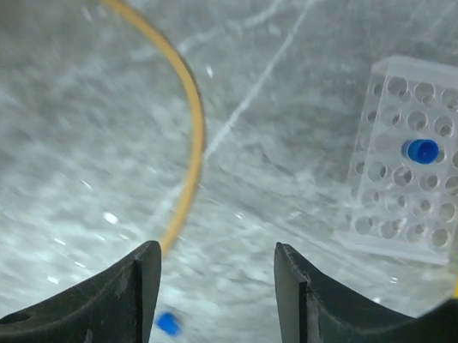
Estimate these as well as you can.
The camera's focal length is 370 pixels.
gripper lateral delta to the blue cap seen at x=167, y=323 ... 4.5 cm to the left
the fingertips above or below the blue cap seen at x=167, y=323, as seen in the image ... above
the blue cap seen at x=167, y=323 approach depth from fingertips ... 3.5 cm
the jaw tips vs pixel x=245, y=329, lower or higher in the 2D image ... higher
